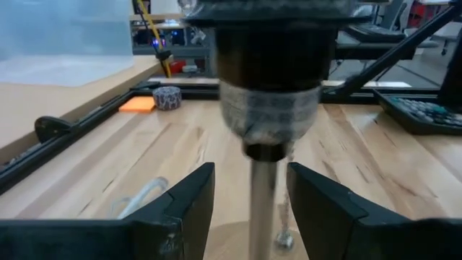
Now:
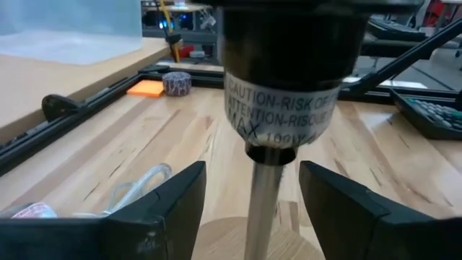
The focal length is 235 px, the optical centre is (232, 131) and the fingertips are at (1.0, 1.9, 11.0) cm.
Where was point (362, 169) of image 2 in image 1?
[349, 167]
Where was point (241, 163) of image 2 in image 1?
[231, 170]
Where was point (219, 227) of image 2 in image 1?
[223, 233]
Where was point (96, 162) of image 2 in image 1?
[89, 179]
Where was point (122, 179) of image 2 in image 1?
[115, 194]
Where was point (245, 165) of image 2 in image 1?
[235, 171]
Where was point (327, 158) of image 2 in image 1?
[315, 159]
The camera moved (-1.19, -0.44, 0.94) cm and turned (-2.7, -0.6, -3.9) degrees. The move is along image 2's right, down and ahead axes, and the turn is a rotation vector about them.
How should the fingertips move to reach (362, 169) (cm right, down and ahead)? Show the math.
Match in image 1: (349, 167)
Lens distortion: small
Corrected for the turn = (349, 167) rotated by (2.7, 0.6, 3.9) degrees = (349, 164)
Shift in x = 349 − 362 = -13 px
Pixels from centre = 349 − 232 = 117 px
Depth = (focal length × move right − pixels from centre × move ahead) / shift = (235 × (-1.19) − 117 × 0.94) / (-13) = (-279.65 − 109.98) / (-13) = -389.63 / (-13) = 30.0 cm
Right of the camera = (x − centre x) × depth / focal length = (362 − 232) × 30.0 / 235 = 16.6 cm
Down from the camera = (y − centre y) × depth / focal length = (169 − 131) × 30.0 / 235 = 4.9 cm
From the fingertips = (right, down, depth) − fingertips = (16.6, 4.9, 30.0) − (1.0, 1.9, 11.0) = (15.6, 3.0, 19.0) cm
Between the fingers? no
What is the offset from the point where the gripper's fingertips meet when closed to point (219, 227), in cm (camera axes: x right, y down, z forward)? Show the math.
Match in image 1: (223, 233)
Lens distortion: small
Corrected for the turn = (223, 233) rotated by (2.7, 0.6, 3.9) degrees = (219, 219)
Shift in y = 219 − 227 = -8 px, too small to triangulate
Estimated depth ≈ 22.6 cm
Right of the camera = (x − centre x) × depth / focal length = (219 − 232) × 22.6 / 235 = -1.3 cm
Down from the camera = (y − centre y) × depth / focal length = (227 − 131) × 22.6 / 235 = 9.2 cm
From the fingertips = (right, down, depth) − fingertips = (-1.3, 9.2, 22.6) − (1.0, 1.9, 11.0) = (-2.3, 7.3, 11.6) cm
Between the fingers? no
